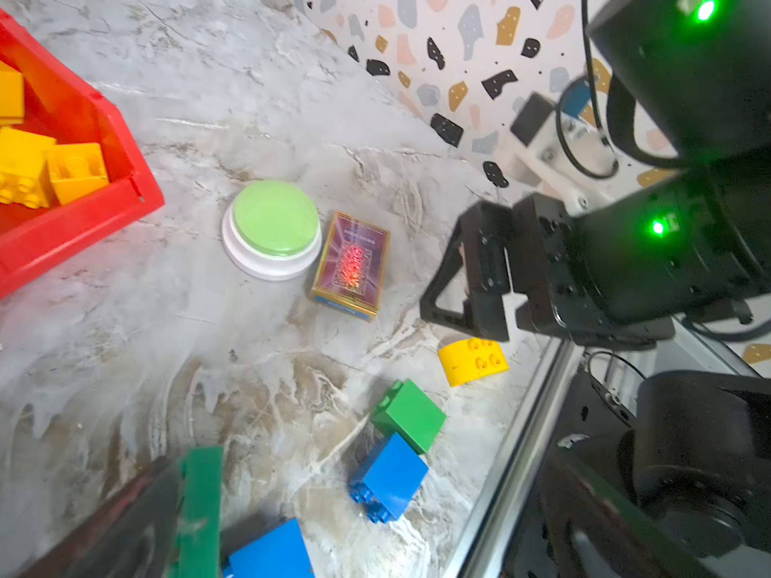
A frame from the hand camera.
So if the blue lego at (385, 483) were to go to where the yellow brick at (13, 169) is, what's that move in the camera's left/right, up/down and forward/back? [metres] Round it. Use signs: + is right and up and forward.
-0.25, 0.19, 0.01
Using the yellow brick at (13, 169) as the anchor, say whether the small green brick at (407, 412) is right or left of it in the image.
right
